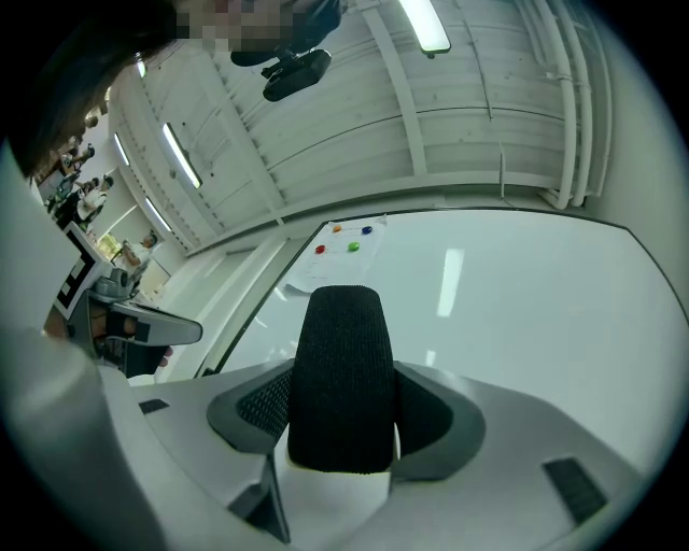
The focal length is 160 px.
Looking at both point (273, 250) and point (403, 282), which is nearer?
point (403, 282)

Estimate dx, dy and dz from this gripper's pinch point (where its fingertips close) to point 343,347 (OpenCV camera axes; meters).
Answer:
(0.007, -0.013, -0.016)

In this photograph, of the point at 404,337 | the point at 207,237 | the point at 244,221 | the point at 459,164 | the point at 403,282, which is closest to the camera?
the point at 404,337

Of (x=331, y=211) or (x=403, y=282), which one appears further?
(x=331, y=211)

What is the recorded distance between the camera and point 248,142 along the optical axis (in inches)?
53.68

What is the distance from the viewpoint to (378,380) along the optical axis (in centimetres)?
7.8

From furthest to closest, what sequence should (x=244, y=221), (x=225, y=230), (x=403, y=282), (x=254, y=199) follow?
(x=225, y=230) > (x=244, y=221) > (x=254, y=199) > (x=403, y=282)

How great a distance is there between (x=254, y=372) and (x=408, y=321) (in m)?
0.198

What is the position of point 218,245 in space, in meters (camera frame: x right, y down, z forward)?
(-2.674, -0.694, 2.885)

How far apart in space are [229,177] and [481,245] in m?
2.845

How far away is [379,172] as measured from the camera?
1.358 m

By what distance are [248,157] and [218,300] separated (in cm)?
158.3

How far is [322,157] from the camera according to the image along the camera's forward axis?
140.5 centimetres

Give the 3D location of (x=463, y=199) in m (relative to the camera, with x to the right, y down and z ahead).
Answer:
(0.976, -0.652, 1.084)

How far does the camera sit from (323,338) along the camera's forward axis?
3.76 inches

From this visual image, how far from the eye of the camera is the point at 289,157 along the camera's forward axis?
1485 millimetres

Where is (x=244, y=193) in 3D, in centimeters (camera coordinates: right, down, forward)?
(-144.1, -123.7, 197.0)

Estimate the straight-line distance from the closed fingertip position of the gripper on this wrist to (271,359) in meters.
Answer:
0.197

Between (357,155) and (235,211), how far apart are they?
2177 mm

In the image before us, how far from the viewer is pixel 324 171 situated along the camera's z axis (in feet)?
4.941

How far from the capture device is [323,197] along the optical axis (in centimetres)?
154.6

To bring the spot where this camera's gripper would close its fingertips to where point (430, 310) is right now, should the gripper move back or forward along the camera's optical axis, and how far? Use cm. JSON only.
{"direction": "forward", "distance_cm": 10.9}

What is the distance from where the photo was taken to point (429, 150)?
1.069 metres

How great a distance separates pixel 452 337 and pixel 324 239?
42.0cm

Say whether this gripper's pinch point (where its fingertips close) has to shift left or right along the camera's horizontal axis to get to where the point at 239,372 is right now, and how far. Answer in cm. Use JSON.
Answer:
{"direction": "left", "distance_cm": 5.0}

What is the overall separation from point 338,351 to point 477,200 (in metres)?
1.561

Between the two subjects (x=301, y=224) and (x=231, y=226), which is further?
(x=231, y=226)
